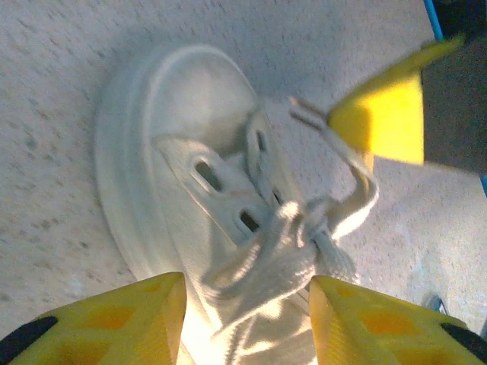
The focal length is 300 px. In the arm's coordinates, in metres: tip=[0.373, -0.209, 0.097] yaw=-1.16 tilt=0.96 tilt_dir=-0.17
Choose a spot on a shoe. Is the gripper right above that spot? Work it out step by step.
Shoe: pixel (203, 201)
Spot straight below the gripper: (151, 280)
Offset right in the image ≈ 0.003 m
Offset up in the image ≈ 0.036 m
Image right, in the arm's axes = (cos(yaw), sin(yaw)) = (cos(-1.16), sin(-1.16)) = (0.399, -0.917)
Image up, in the arm's axes = (-sin(yaw), cos(yaw)) = (0.917, 0.399)
Move = offset right · image right + offset up · image up = 0.003 · (0.399, -0.917) + 0.036 · (0.917, 0.399) = (0.034, 0.012) m
Goal = tip + move = (0.373, -0.209) + (0.034, 0.012) = (0.407, -0.197) m
Distance to move = √(0.034² + 0.012²) = 0.036 m
Lined up (within 0.02 m)? 0.036 ≥ 0.02, so no
